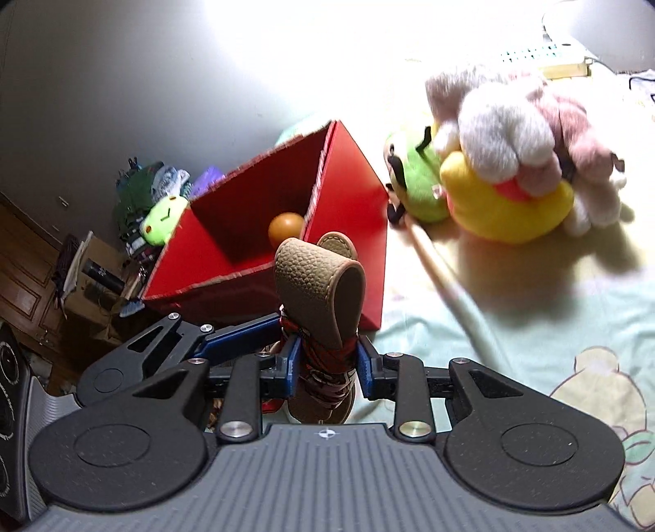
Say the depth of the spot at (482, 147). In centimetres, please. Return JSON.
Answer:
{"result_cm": 18.2}
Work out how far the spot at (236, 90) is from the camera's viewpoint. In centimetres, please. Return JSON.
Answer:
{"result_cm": 68.1}
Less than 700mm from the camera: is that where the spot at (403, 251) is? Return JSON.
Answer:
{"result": true}
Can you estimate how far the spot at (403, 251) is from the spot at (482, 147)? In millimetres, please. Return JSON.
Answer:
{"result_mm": 163}
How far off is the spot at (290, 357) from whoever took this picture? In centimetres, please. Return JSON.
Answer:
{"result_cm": 10.3}
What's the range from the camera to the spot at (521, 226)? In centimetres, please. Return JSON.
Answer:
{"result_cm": 22.4}
